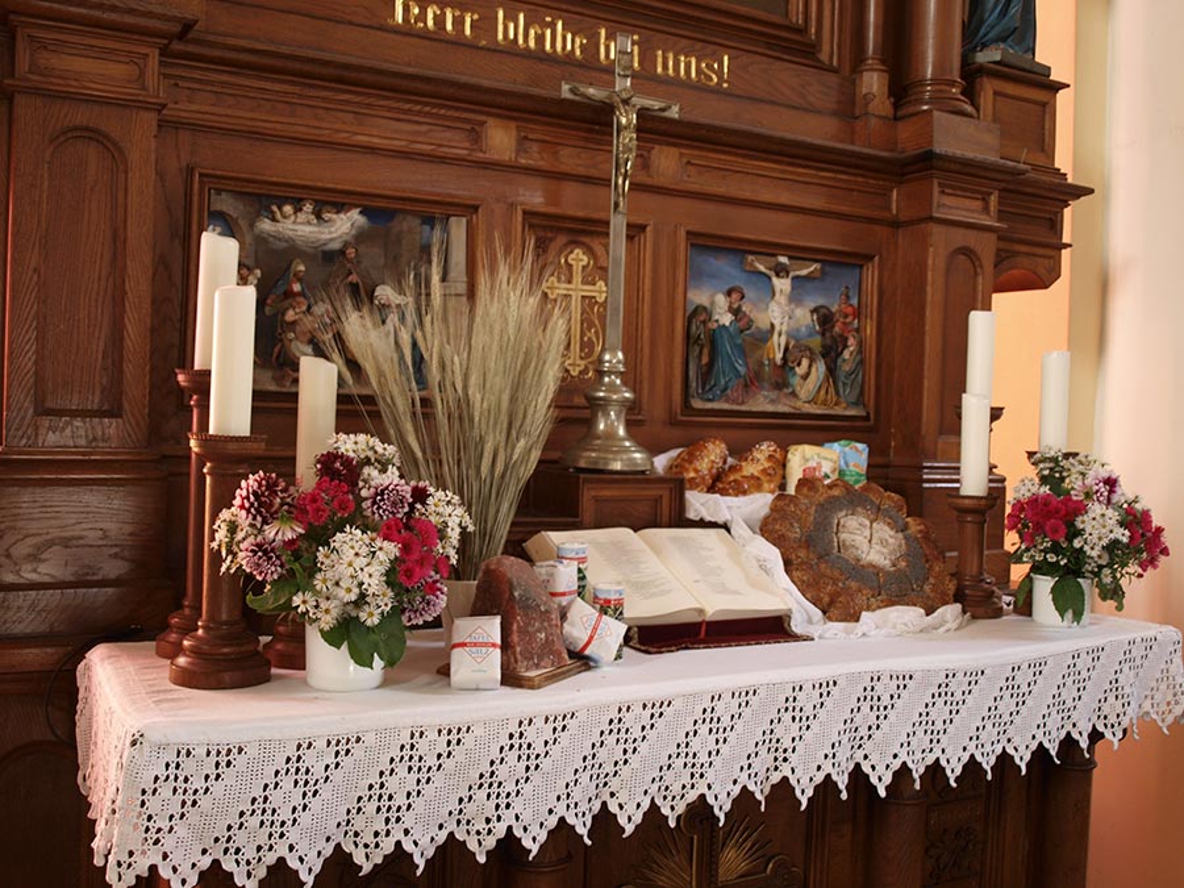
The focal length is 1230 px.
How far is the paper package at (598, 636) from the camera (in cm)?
285.5
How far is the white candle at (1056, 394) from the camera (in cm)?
395.9
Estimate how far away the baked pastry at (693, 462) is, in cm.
407.0
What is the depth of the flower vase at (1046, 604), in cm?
375.8
